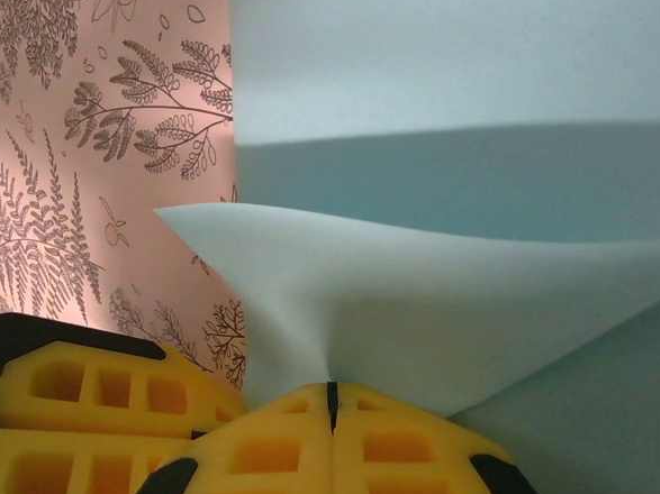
Relative to the camera, point <326, 367> sits at a depth of 9.7 cm.
From where the picture was taken, the paper at <436, 284> is about 7.6 cm away.
The camera's distance to point <178, 118> comes out to 11.4 cm.
